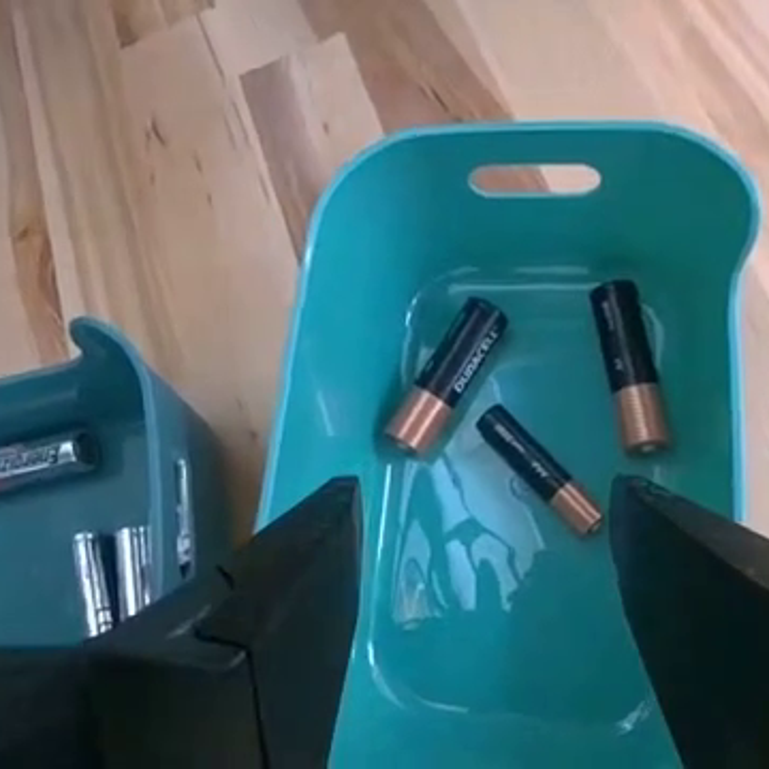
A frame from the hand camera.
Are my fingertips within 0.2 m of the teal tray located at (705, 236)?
yes

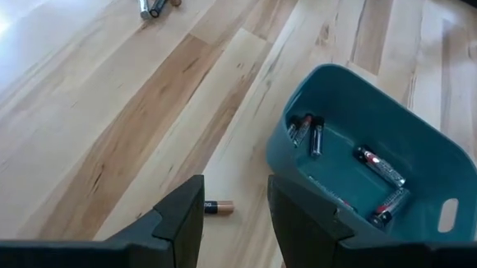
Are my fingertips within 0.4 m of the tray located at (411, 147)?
yes

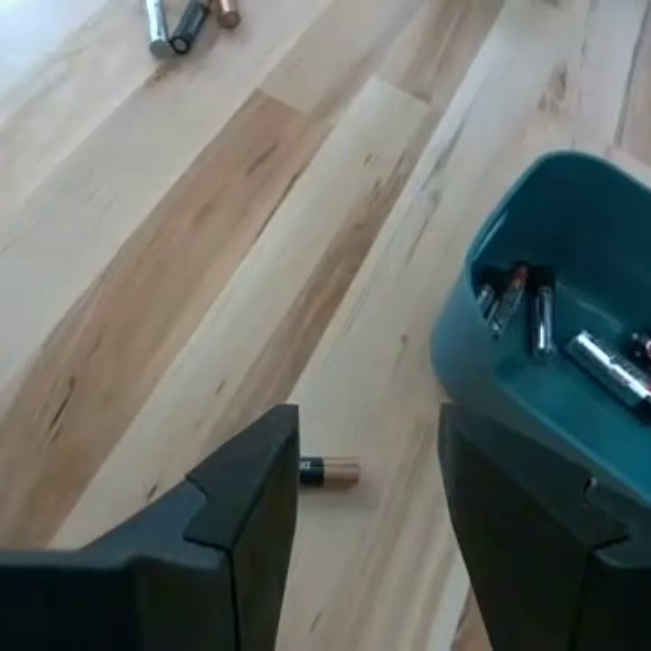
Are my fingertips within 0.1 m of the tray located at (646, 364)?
no

